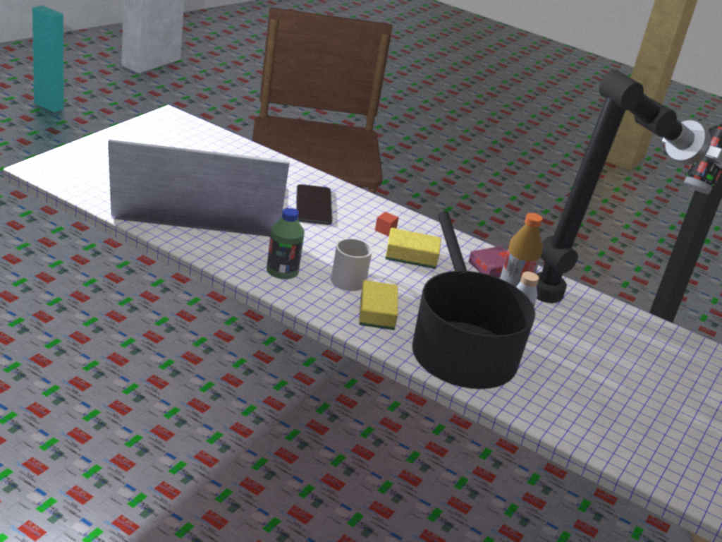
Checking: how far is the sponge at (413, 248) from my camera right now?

Approx. 2.03 m.

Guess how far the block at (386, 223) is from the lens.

Approx. 2.12 m.

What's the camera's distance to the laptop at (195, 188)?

Approx. 1.95 m.

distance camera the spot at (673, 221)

Approx. 4.44 m.

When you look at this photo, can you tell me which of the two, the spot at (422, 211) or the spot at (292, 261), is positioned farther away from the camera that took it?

The spot at (422, 211).

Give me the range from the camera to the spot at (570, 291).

Approx. 2.06 m.

